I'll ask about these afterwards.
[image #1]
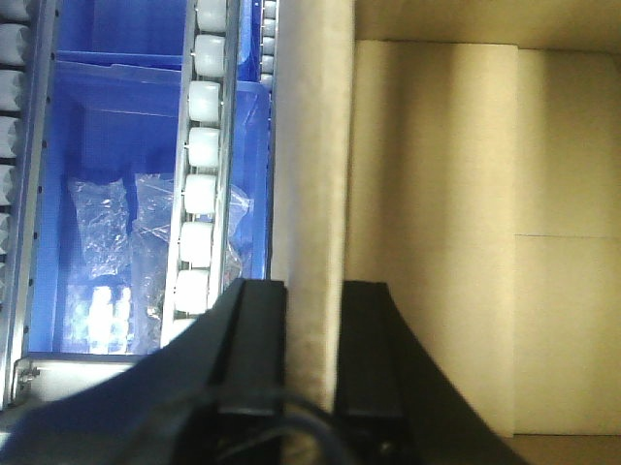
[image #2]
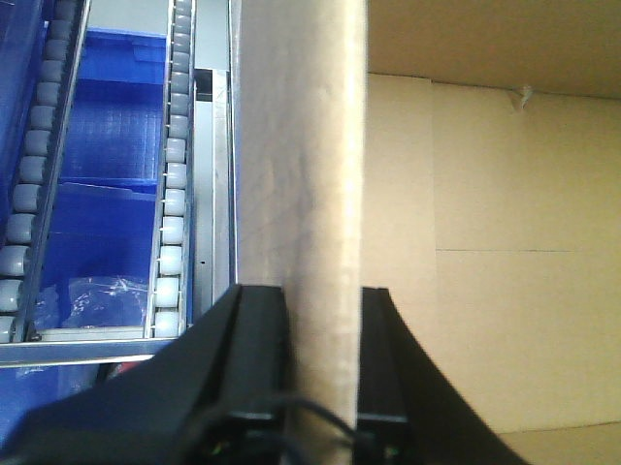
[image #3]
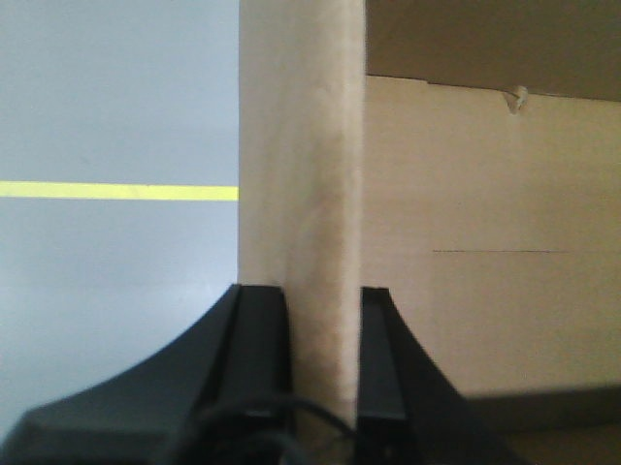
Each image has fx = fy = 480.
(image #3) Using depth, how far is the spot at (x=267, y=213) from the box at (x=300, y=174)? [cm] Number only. 4.1
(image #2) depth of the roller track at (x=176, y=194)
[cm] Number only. 55.5
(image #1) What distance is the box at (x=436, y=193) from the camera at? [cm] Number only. 33.4
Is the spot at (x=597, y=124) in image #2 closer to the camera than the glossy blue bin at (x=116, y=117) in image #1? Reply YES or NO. YES
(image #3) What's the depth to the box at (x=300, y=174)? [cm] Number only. 9.3
